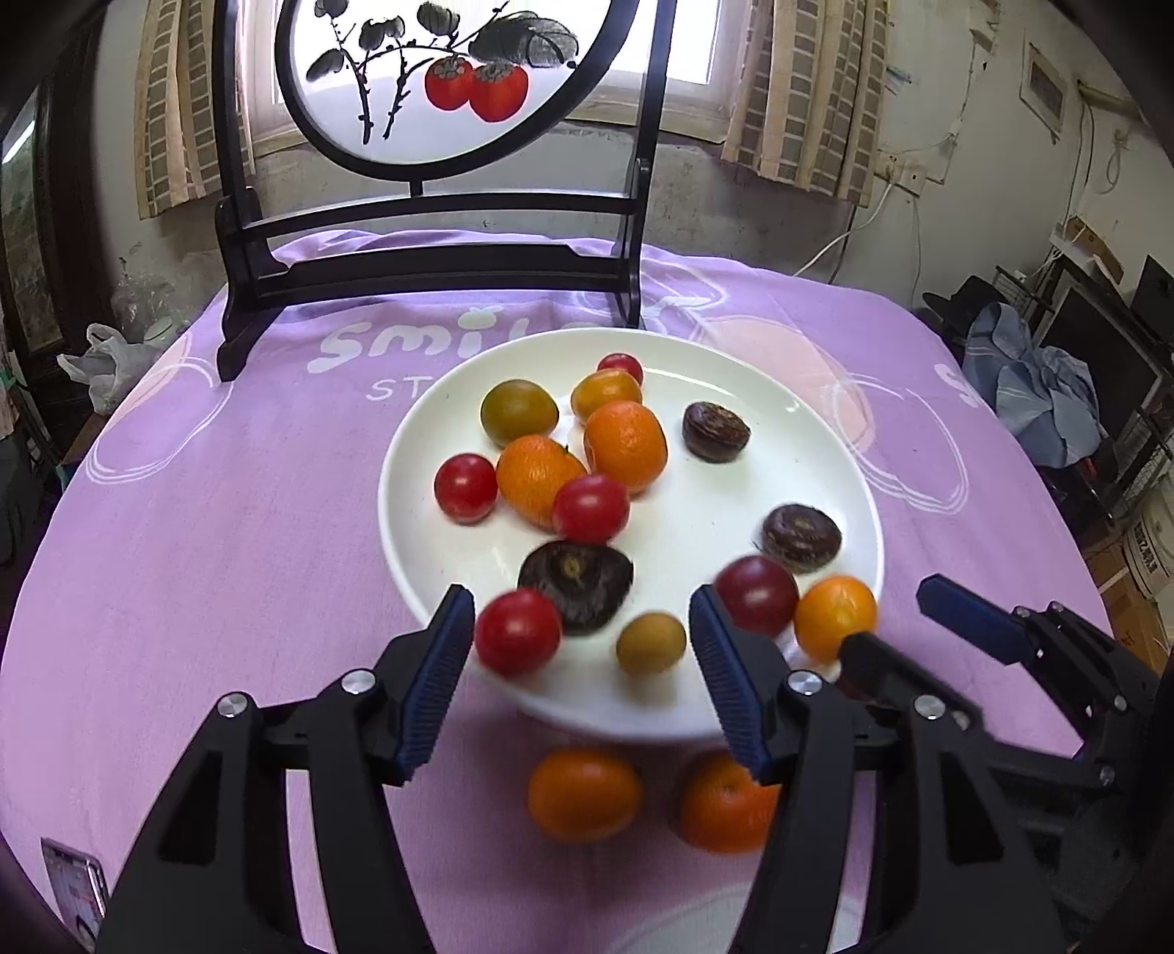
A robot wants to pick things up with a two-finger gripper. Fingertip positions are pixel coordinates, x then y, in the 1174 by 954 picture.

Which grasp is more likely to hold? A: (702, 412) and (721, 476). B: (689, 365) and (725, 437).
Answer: A

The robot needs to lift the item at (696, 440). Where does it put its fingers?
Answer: [[657, 414], [764, 468]]

